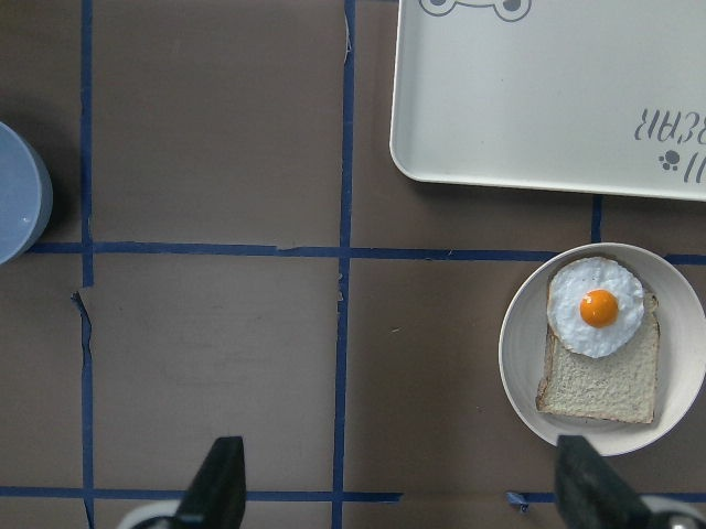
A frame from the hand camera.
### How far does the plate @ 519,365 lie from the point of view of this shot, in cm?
About 48.2 cm

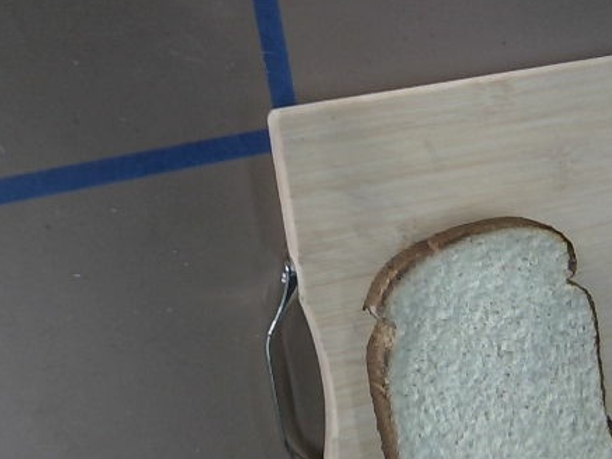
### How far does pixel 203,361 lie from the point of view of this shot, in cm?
About 27.5 cm

